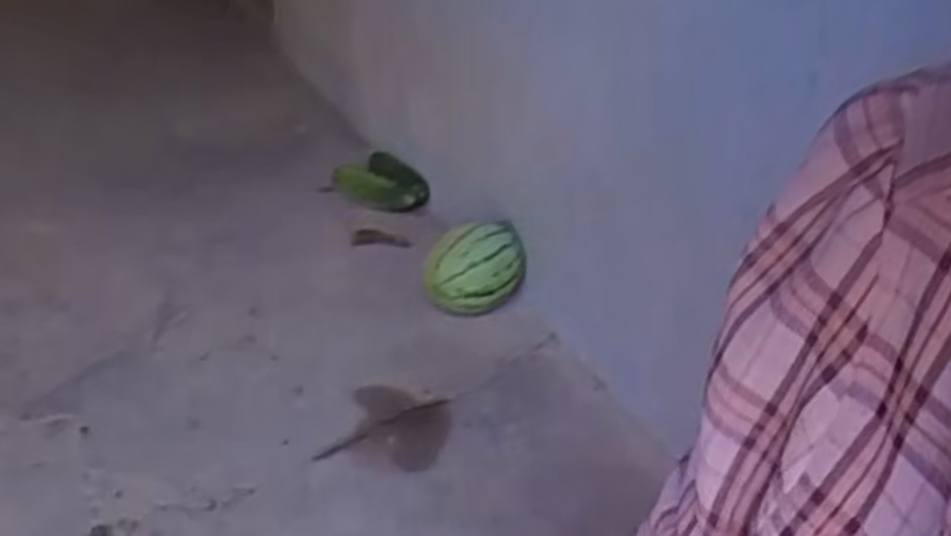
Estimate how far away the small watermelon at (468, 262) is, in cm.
151.9
